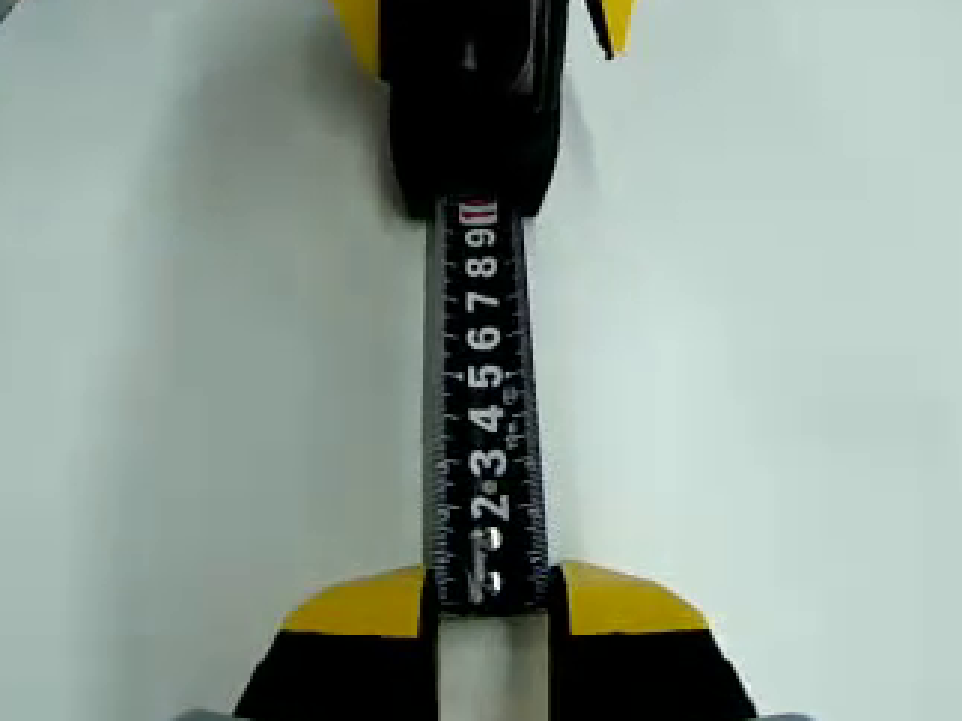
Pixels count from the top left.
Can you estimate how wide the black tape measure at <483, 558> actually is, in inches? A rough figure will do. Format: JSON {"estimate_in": 1}
